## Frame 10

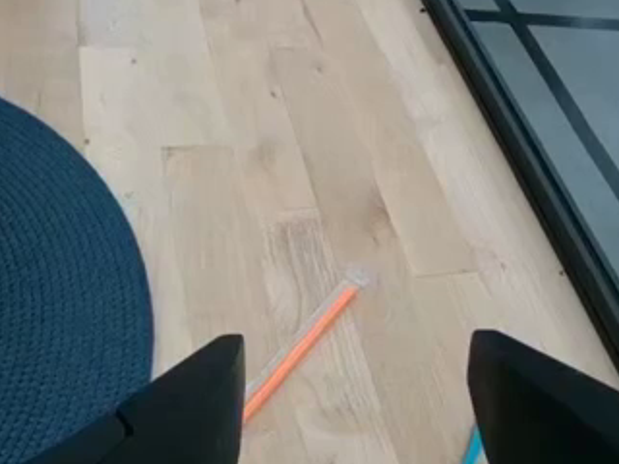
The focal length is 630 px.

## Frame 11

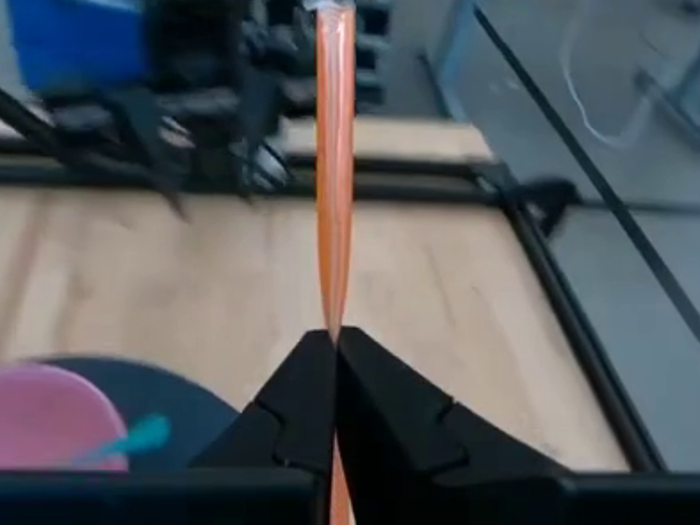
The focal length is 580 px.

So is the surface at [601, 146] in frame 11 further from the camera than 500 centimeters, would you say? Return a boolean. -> false
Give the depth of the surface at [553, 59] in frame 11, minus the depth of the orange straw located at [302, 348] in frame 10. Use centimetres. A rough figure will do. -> 288 centimeters
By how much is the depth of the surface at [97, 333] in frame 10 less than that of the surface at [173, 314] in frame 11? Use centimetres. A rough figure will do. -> 22 centimeters
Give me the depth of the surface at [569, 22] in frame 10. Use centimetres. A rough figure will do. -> around 244 centimeters
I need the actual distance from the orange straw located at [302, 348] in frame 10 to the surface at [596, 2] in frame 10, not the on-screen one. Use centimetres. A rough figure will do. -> around 273 centimeters
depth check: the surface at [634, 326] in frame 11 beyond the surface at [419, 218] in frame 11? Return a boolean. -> true
